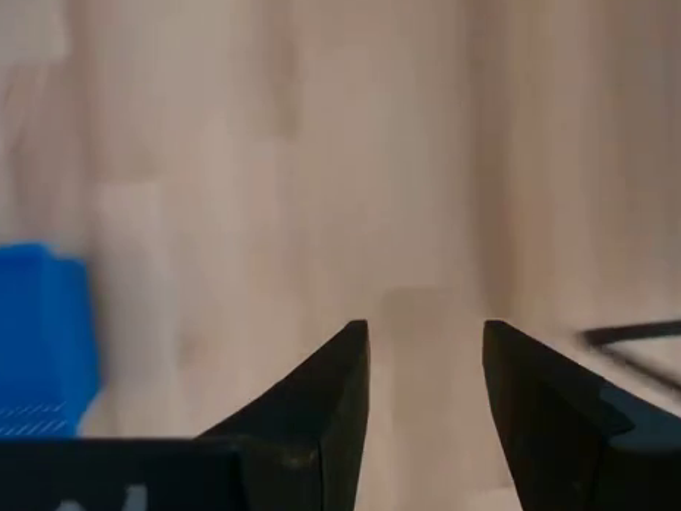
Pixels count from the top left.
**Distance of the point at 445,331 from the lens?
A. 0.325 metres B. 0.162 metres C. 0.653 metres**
A

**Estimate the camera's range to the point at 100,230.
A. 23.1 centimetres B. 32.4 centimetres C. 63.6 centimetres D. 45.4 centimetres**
B

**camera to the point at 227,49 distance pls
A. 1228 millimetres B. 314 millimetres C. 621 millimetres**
B

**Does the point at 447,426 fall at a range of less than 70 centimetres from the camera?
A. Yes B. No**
A

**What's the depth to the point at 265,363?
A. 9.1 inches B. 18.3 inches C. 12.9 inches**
C

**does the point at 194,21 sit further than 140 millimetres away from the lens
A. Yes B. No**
A

